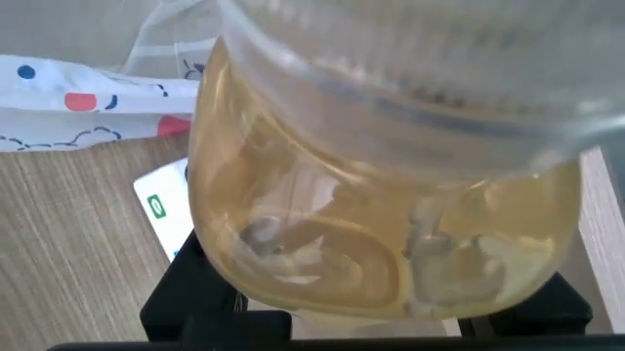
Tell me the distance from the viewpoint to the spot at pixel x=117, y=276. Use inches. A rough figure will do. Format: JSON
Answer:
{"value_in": 9}
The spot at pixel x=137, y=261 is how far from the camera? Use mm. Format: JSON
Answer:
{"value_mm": 240}
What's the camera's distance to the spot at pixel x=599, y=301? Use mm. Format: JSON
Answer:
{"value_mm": 226}
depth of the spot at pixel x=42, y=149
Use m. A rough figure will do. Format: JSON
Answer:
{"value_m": 0.21}
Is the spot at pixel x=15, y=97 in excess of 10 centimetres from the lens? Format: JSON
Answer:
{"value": true}
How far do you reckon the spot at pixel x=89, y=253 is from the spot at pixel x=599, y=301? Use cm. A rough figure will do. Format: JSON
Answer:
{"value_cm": 36}
